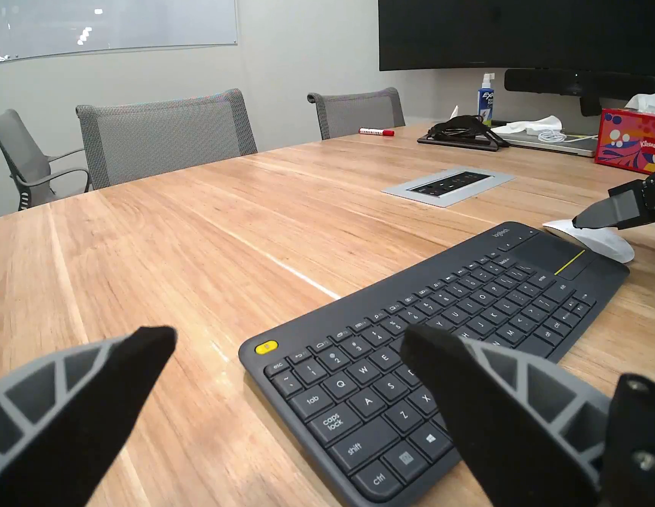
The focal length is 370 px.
How much farther the spot at x=542, y=200 is than the spot at x=555, y=392 from the camera: 48.4cm.
In camera coordinates, the spot at x=193, y=474 has a depth of 18.0cm.
Out of the spot at x=490, y=39 and the spot at x=192, y=369, the one further from the camera is the spot at x=490, y=39.
Depth-wise, of the spot at x=569, y=225 and the spot at x=124, y=202, the nearer is the spot at x=569, y=225.
